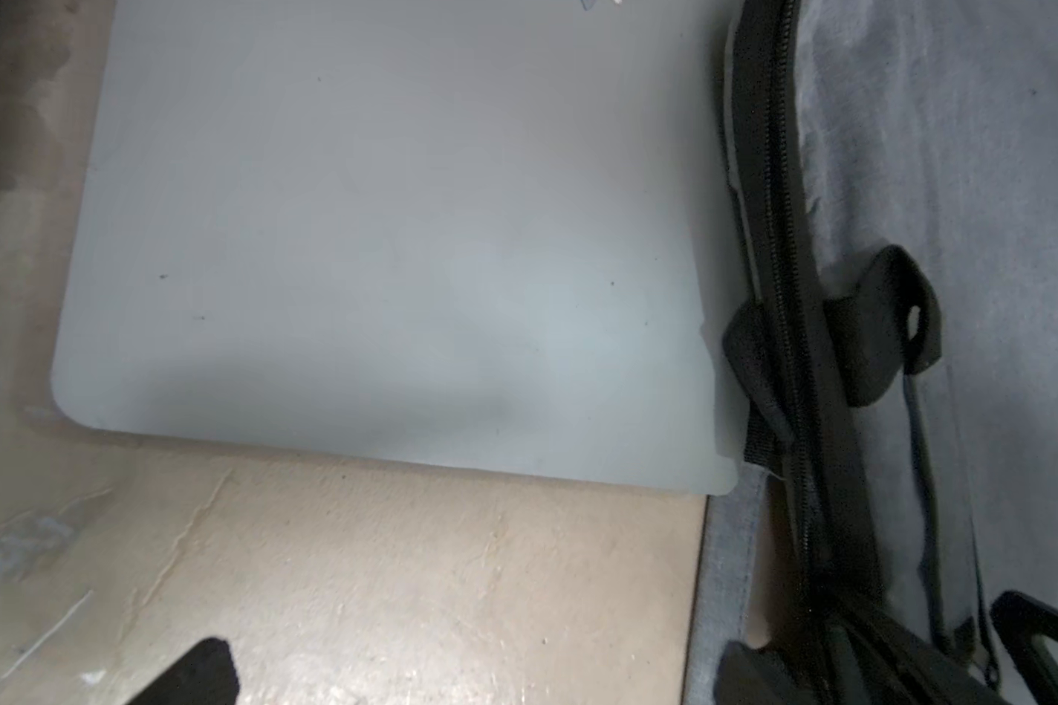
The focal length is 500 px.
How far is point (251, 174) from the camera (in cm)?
11.9
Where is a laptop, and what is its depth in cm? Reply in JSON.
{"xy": [391, 223], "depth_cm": 13.3}
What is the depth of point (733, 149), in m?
0.174
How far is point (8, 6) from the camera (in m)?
0.109
